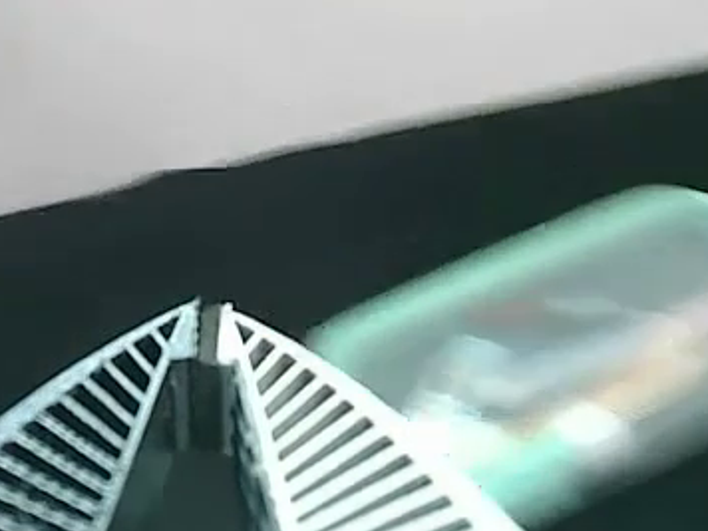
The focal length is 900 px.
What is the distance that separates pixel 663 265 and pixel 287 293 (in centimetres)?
18.2

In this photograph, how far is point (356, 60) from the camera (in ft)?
1.828

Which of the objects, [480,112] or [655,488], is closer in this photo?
[655,488]

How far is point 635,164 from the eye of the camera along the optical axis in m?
0.499

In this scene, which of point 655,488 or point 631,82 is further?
point 631,82

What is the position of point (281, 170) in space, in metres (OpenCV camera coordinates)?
(-0.045, -0.060, 0.557)

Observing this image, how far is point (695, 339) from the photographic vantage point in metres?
0.399

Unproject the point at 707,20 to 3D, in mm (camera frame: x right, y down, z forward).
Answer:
(224, -156, 582)

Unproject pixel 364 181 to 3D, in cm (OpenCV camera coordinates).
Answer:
(0.7, -4.9, 53.1)

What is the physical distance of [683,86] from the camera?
548 millimetres

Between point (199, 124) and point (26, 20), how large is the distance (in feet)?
0.400

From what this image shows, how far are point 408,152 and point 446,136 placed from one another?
26mm

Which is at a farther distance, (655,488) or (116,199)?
(116,199)

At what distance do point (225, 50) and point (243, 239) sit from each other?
4.72 inches

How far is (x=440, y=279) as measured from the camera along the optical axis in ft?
1.495

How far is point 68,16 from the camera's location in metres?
0.506

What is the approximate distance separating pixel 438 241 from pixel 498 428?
12.6 centimetres

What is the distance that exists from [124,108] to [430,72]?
0.643ft

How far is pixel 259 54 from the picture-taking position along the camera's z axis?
1.773ft

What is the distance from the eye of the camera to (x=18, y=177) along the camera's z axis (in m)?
0.573

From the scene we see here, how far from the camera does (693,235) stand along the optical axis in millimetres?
447
